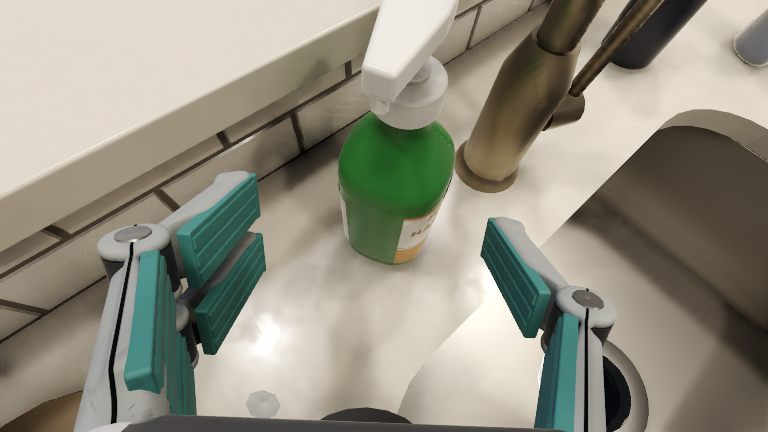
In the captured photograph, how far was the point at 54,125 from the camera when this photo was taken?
138 millimetres

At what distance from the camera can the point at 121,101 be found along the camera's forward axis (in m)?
0.145

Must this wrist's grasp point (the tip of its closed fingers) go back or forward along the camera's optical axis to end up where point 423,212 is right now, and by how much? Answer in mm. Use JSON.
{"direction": "forward", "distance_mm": 46}

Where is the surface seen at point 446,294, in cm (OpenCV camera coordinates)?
(4.6, 5.8, 25.3)

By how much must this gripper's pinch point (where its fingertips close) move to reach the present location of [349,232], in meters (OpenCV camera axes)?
(-0.019, 0.001, 0.103)

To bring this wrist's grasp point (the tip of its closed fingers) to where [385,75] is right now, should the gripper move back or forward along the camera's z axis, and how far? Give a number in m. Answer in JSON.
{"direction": "back", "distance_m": 0.040}

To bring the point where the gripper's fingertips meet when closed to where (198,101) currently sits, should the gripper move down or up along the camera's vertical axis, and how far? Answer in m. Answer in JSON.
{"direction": "up", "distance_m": 0.061}

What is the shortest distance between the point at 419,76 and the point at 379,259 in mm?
146

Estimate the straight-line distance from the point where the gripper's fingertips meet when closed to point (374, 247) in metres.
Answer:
0.098

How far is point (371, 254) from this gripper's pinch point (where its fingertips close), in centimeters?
11.4

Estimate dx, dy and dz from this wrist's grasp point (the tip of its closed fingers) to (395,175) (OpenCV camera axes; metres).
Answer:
(0.010, -0.030, 0.031)

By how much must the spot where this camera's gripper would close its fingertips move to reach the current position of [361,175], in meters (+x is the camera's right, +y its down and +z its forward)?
(-0.007, -0.031, 0.037)

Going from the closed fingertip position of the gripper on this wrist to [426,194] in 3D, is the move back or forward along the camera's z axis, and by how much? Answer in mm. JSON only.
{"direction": "forward", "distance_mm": 38}

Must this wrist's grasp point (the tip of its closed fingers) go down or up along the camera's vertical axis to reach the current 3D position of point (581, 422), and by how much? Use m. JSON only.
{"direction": "down", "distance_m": 0.027}

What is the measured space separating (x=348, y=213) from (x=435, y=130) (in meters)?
0.073

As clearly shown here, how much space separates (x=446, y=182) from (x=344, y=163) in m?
0.053

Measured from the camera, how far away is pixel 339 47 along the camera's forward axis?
184 mm

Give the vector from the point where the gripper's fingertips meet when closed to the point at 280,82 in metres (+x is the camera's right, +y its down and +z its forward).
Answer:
(-0.048, -0.078, 0.042)

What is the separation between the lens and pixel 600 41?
38.7 cm

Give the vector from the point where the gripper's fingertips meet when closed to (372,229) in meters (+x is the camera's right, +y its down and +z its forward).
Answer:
(-0.003, -0.003, 0.072)
